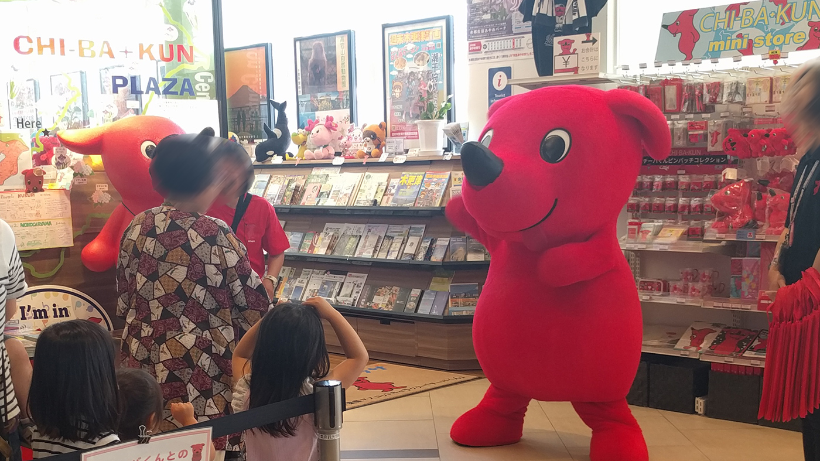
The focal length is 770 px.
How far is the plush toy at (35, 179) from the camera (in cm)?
323.2
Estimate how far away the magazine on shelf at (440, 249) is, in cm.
535.2
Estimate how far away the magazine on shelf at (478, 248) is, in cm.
527.7
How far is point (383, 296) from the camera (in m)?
5.60
